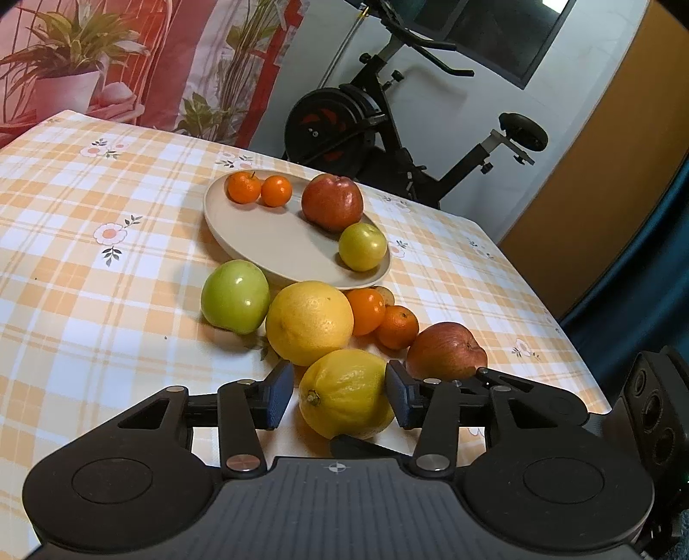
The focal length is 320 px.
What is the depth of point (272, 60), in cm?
79.1
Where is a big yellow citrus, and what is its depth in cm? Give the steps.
Position in the image: (309, 321)
Edge pixels: (269, 341), (347, 300)
Size in the image = √((347 − 269)² + (341 − 300)²) = 88 px
True size ≈ 5.7 cm
Depth = focal length × true size ÷ size in the image = 320 × 5.7 ÷ 88 = 20.7 cm
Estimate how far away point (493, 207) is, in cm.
134.8
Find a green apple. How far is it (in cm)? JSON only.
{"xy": [235, 297], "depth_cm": 18.5}
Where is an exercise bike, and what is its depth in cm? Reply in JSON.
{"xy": [388, 129], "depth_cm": 120.3}
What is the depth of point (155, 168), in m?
0.313
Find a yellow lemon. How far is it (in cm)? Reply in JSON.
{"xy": [345, 396], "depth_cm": 14.9}
